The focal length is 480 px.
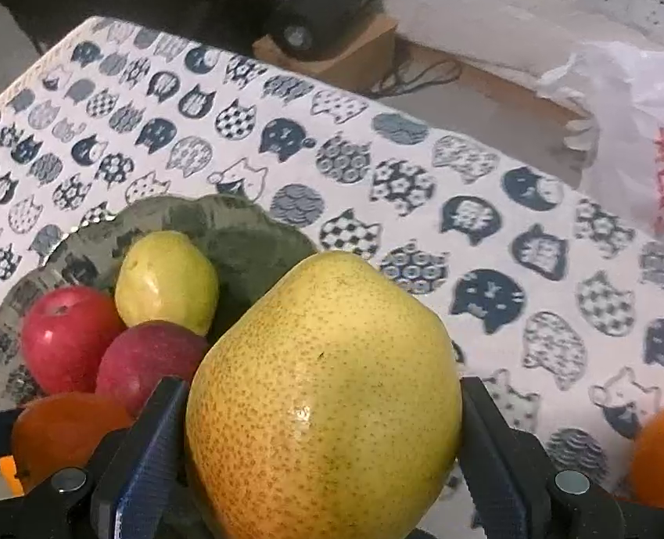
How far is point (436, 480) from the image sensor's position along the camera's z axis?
0.098 meters

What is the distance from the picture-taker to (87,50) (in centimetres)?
46.7

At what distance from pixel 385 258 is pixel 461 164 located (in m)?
0.082

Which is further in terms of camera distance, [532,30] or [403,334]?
[532,30]

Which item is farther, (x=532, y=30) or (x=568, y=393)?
(x=532, y=30)

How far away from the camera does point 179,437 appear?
0.104 meters

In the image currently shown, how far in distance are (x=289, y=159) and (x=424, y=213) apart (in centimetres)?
10.9

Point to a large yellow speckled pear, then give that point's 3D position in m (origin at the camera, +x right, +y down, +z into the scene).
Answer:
(324, 416), at (-0.001, 0.026, 0.082)

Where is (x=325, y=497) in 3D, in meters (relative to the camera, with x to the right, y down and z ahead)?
(-0.001, 0.041, 0.080)

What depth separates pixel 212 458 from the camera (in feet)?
0.300

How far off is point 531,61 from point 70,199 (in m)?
0.758

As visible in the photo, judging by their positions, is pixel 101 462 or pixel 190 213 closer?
pixel 101 462

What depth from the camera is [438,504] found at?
21.0 centimetres

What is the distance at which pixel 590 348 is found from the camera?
0.792 ft

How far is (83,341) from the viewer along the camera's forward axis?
0.793 feet

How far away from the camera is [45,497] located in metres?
0.066

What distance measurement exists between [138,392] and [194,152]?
0.232 metres

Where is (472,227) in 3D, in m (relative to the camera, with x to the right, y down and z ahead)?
(0.085, -0.025, 0.283)
